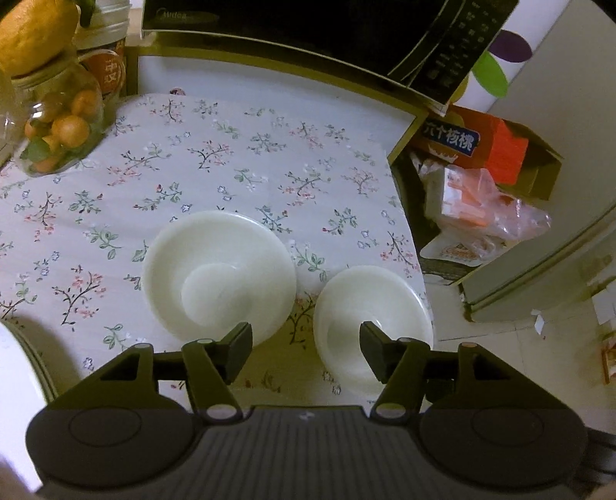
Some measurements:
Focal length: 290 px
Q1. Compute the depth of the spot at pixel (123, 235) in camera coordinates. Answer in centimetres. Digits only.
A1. 23.1

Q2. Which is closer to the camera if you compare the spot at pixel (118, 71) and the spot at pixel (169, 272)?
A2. spot at pixel (169, 272)

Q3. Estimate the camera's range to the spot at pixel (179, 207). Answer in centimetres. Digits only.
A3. 26.7

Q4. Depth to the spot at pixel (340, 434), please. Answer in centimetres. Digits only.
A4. 5.2

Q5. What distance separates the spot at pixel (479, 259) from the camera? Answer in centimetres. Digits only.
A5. 66.0

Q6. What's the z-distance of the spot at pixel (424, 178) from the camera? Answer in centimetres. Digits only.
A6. 59.9

